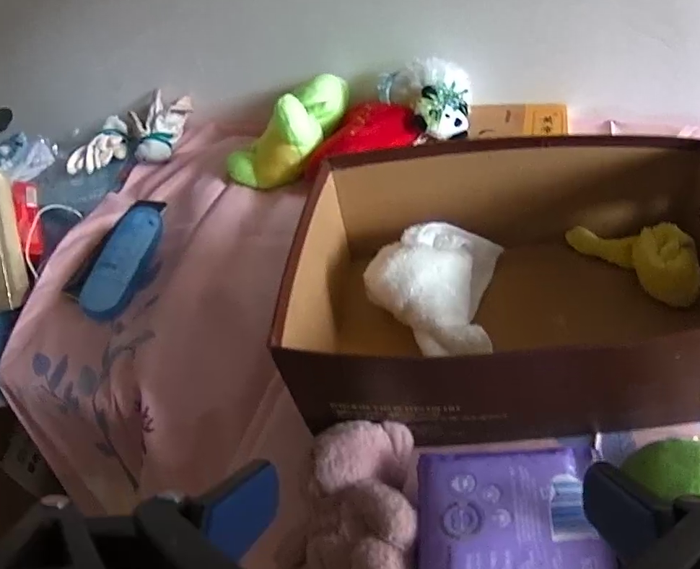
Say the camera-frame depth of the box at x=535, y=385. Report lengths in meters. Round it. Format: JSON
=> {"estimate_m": 0.27}
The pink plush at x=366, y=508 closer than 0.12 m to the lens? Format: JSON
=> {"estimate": false}
